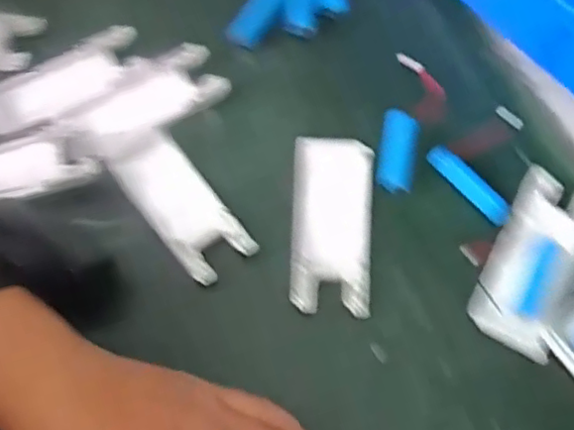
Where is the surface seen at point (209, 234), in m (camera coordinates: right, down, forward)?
(-0.046, 0.012, 0.365)

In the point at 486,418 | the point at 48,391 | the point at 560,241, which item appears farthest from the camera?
the point at 560,241

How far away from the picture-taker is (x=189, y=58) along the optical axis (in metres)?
0.407

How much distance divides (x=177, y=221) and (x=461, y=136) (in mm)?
184

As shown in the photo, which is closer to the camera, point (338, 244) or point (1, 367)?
point (1, 367)

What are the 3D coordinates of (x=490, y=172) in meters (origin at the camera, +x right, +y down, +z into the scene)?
(0.126, -0.026, 0.378)

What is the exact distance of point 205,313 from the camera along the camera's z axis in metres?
0.350

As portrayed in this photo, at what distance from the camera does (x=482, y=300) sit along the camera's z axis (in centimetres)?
34.5

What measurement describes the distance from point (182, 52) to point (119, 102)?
0.055 metres

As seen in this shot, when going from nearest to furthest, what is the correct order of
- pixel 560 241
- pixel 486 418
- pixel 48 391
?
pixel 48 391
pixel 486 418
pixel 560 241

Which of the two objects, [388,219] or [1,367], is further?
[388,219]

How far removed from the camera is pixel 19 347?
0.931 feet

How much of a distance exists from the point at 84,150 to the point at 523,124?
0.275m

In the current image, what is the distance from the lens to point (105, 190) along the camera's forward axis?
0.366 metres

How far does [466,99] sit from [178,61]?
0.189 metres

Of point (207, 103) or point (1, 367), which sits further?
point (207, 103)

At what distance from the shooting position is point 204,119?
0.412 m

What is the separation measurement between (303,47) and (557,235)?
0.659 feet

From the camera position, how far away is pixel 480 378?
1.092 feet

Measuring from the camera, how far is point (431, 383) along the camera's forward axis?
1.101 ft

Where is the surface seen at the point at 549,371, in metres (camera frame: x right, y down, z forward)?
(0.142, 0.085, 0.331)

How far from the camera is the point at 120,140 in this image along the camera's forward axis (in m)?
0.387
